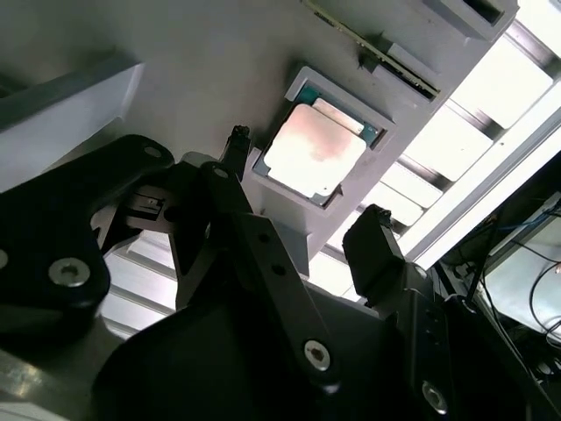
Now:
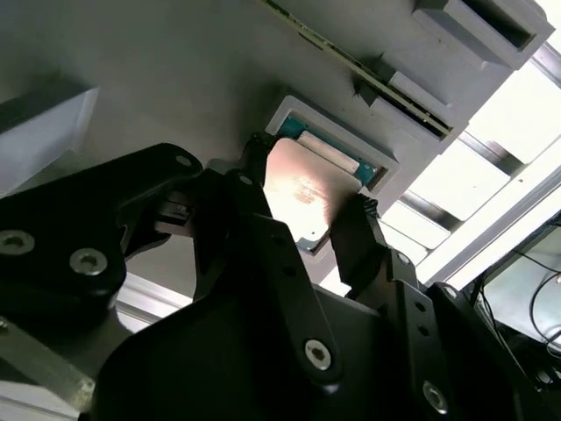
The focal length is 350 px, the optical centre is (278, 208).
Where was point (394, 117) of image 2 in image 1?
[392, 82]
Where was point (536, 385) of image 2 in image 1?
[537, 376]
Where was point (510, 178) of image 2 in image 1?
[493, 142]
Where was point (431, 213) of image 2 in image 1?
[426, 176]
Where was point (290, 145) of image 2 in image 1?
[306, 110]
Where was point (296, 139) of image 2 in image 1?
[312, 105]
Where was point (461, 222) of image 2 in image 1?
[452, 182]
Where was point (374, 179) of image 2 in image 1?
[376, 140]
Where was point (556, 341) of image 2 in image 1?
[555, 331]
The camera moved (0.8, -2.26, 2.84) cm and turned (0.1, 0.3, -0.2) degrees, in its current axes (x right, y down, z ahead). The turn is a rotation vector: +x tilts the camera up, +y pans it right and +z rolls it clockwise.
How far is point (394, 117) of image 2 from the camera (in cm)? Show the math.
In image 1: (392, 82)
Lens distortion: small
Corrected for the turn = (392, 82) rotated by (-0.1, -0.3, 0.2) degrees = (390, 83)
Disparity in y = 83 - 117 = -34 px
Pixels from centre = 83 - 208 = -125 px
Depth = (focal length * move down - pixels from centre * move ahead) / disparity = (350 * (-2.26) - (-125) * 2.84) / (-34) = (-791 - (-355)) / (-34) = -436 / (-34) = 12.8 cm
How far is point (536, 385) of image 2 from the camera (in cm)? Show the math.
In image 1: (537, 376)
Lens distortion: small
Corrected for the turn = (537, 376) rotated by (-0.1, -0.3, 0.2) degrees = (534, 377)
Disparity in y = 377 - 385 = -8 px, too small to triangulate
Estimated depth ~ 159.6 cm
